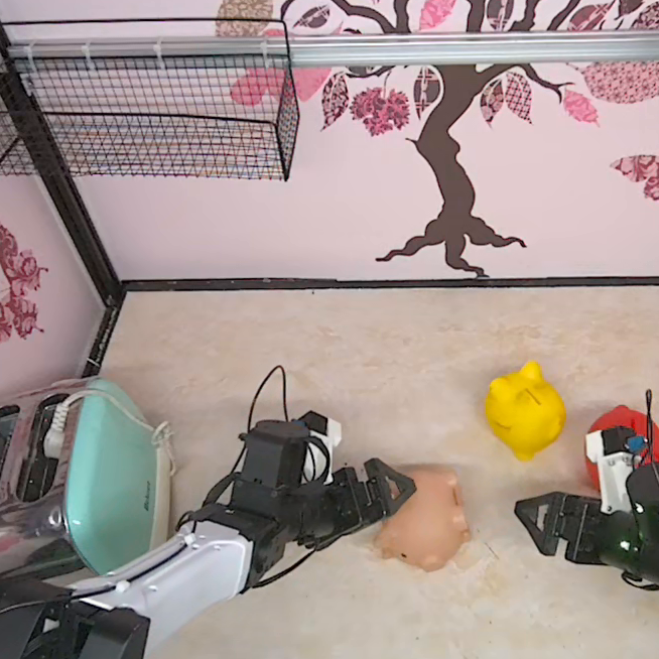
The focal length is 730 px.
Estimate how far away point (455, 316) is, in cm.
120.3
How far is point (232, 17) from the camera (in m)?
0.93
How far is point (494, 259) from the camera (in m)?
1.25
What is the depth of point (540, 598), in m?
0.90
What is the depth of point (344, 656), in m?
0.86
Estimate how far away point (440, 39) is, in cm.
95.6
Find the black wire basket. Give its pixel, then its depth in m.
(107, 120), 1.233 m
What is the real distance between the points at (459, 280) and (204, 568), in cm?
78.5
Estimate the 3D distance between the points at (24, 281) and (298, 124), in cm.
44.8
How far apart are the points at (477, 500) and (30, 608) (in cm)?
62.3
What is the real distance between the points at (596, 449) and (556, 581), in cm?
22.3
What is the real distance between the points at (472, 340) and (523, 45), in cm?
43.8
